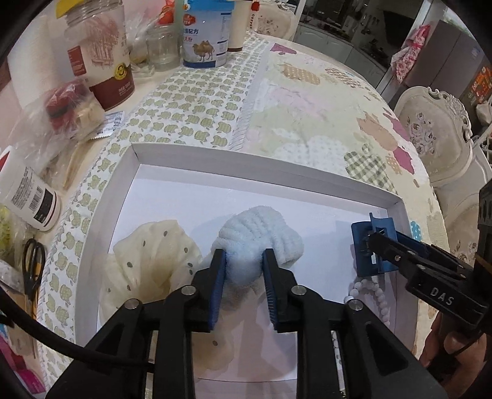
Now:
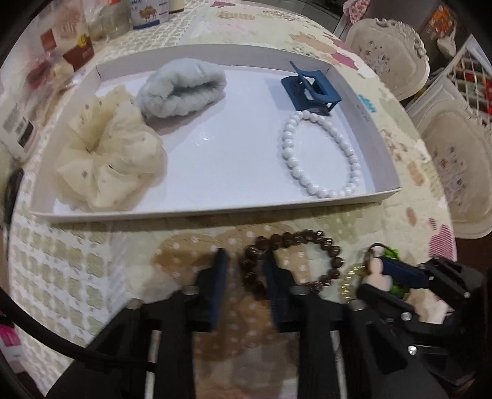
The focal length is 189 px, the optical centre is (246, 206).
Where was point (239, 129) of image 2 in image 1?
hidden
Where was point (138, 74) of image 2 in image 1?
[188, 172]
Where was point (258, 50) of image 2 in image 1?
[338, 179]
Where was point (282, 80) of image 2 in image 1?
[352, 226]
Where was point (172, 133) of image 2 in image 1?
[234, 306]
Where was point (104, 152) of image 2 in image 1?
hidden
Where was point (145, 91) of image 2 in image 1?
hidden
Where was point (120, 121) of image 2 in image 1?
hidden
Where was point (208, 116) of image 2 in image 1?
hidden
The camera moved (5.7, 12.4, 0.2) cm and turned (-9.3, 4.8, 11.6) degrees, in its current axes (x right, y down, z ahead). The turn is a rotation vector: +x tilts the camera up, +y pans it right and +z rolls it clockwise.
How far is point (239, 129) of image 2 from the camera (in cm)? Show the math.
In image 1: hidden, so can't triangulate
Depth ≈ 15.9 cm
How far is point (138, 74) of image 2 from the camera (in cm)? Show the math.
In image 1: (188, 172)
Lens distortion: too large to triangulate
Depth ≈ 17.2 cm
